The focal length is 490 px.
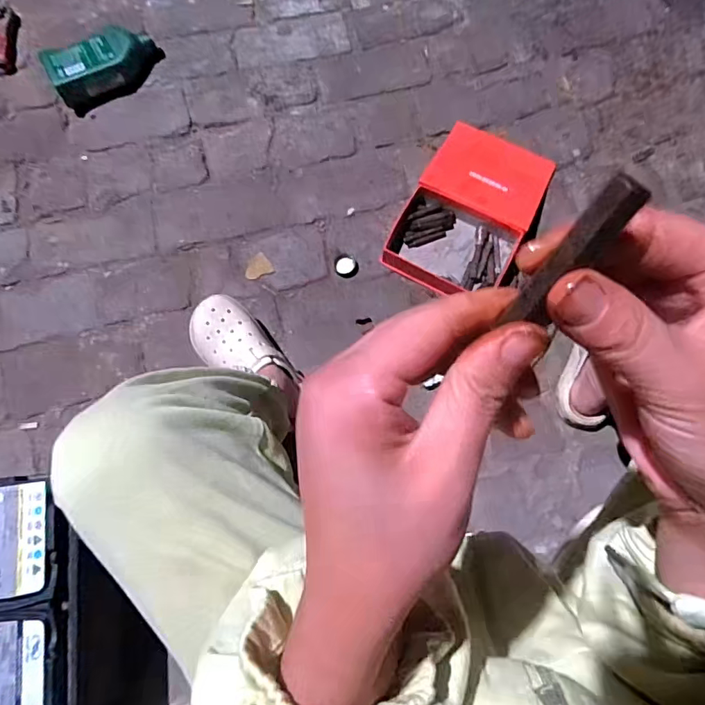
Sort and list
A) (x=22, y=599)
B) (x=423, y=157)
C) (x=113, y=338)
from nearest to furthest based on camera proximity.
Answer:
(x=22, y=599) → (x=113, y=338) → (x=423, y=157)

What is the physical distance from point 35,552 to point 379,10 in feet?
3.85

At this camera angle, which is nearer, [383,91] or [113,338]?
[113,338]

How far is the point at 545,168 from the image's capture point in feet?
3.06

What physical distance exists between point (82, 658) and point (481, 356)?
68.0 cm

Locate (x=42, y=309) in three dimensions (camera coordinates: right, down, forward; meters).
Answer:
(-0.553, -0.076, 0.874)

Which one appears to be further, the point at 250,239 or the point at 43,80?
the point at 43,80

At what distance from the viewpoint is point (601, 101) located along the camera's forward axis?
99.1 cm

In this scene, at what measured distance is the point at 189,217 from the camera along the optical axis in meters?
0.93

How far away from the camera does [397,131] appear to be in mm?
976

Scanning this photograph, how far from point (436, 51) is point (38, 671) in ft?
4.00

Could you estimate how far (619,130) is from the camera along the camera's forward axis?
3.189ft

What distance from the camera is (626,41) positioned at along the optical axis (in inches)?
40.50

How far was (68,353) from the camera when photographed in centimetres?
84.3

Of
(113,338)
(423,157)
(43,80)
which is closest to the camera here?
(113,338)

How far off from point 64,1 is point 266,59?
469 mm

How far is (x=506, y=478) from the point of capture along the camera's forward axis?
2.614ft

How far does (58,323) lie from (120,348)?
0.13 m

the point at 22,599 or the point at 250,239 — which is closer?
the point at 22,599

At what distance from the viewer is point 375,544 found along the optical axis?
152 millimetres

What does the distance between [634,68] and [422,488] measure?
3.937 feet

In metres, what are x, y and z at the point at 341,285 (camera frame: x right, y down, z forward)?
(-0.020, -0.123, 0.899)

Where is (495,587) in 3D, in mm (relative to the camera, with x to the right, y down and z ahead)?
(105, 173, 360)
